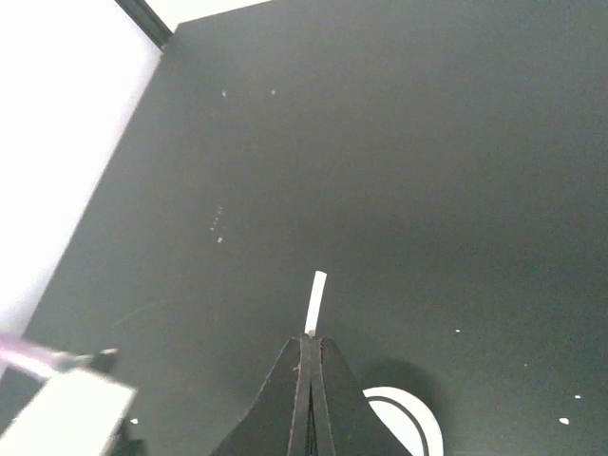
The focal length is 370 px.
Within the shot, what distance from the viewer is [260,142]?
45.1cm

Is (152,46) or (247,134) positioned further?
(152,46)

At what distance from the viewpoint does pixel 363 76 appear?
42.1 cm

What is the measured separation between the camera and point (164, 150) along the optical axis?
0.53 metres

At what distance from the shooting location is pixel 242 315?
14.36 inches

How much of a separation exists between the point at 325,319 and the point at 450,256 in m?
0.12

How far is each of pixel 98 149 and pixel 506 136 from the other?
1.908ft

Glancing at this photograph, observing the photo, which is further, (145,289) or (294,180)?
(145,289)

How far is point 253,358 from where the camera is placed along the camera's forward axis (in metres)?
0.34

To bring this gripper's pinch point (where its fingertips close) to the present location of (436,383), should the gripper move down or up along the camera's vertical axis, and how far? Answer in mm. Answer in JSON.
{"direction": "down", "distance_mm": 80}

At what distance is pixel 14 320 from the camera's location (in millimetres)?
515

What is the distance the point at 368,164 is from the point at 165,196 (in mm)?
272

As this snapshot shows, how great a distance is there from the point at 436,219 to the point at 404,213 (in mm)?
29

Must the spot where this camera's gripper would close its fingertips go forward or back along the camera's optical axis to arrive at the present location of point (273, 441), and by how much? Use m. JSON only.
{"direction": "back", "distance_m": 0.038}

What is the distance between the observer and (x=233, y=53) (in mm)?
552

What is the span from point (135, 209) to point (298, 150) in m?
0.25

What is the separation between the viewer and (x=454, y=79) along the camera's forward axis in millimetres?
367

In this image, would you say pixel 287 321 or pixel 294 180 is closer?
pixel 287 321

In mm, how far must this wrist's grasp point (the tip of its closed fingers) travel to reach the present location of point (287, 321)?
252

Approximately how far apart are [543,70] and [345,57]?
0.695ft

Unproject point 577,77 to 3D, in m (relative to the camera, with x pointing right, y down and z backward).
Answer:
(0.237, -0.130, -0.315)

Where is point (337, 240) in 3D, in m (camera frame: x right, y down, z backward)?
(0.035, 0.011, -0.352)

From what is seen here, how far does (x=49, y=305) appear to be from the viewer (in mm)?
504

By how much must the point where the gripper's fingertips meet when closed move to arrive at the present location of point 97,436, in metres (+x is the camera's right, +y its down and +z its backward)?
(-0.067, 0.032, -0.020)

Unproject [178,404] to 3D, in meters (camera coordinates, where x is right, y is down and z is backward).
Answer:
(-0.118, 0.169, -0.356)

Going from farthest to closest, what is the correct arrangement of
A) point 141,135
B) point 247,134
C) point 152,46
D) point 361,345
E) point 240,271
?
point 152,46 > point 141,135 > point 247,134 > point 240,271 > point 361,345

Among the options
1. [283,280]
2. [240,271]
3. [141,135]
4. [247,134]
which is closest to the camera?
[283,280]
